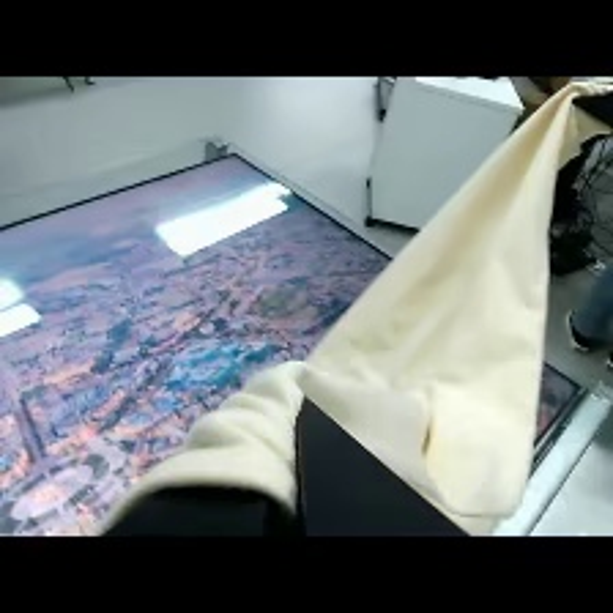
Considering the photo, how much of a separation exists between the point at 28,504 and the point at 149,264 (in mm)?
488

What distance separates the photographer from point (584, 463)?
3.424ft

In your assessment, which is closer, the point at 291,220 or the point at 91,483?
the point at 91,483

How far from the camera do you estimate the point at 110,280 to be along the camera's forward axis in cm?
108.8

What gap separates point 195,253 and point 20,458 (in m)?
0.51

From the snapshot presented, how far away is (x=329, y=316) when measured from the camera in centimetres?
115.3

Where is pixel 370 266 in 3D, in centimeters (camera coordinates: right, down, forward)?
(16.7, -9.9, 129.4)

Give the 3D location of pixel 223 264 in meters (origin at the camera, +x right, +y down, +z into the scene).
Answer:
(-0.113, -0.096, 1.190)

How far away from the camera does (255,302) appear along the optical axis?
1134 mm

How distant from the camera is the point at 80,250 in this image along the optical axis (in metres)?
1.13

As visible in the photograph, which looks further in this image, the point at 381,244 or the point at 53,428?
the point at 381,244

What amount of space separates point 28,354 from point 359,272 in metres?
0.63

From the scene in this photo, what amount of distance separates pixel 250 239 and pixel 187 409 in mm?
442

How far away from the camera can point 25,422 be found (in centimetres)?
85.0

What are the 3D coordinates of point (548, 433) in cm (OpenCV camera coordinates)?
(43.0, 19.1, 107.5)

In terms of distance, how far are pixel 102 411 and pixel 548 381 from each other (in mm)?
772

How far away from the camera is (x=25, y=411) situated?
0.86 metres

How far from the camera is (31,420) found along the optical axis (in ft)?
2.81

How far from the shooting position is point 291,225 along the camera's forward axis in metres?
1.33

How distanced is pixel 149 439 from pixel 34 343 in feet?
0.76
